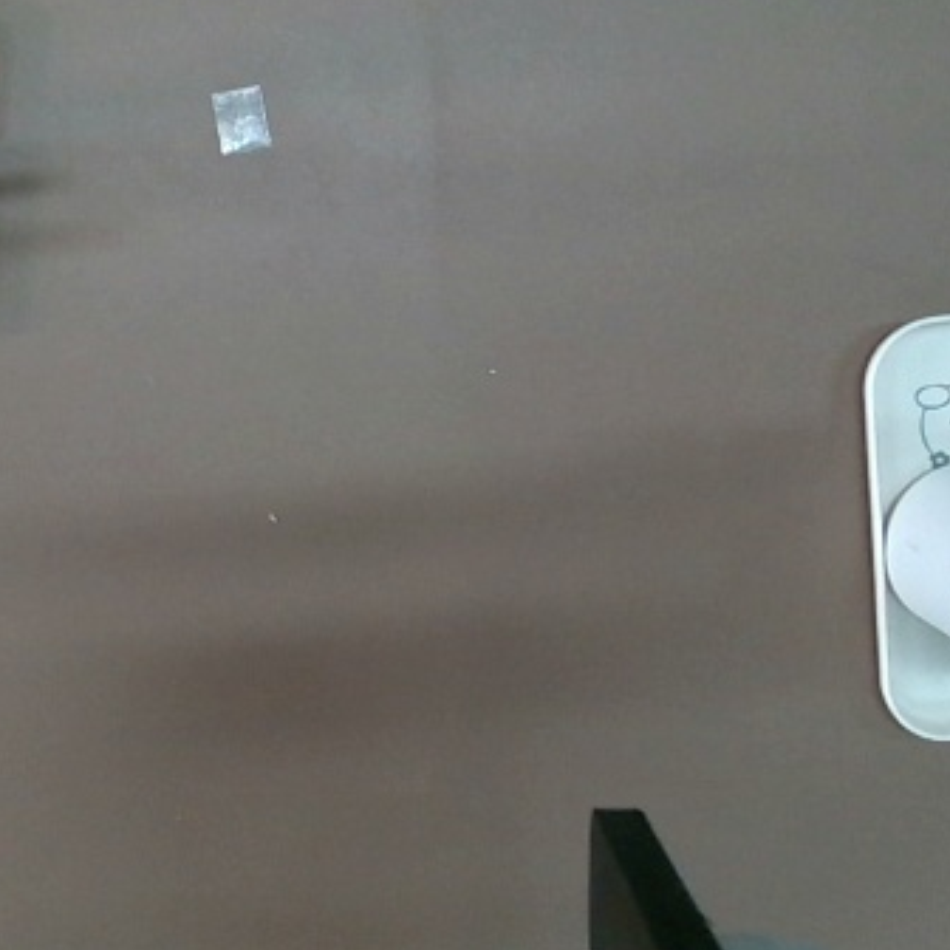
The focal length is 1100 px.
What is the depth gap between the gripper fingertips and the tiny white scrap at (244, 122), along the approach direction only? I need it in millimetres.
381 mm

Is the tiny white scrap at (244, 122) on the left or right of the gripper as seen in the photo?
left

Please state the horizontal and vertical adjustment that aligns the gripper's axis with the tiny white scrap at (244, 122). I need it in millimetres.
38 mm to the left, 175 mm up

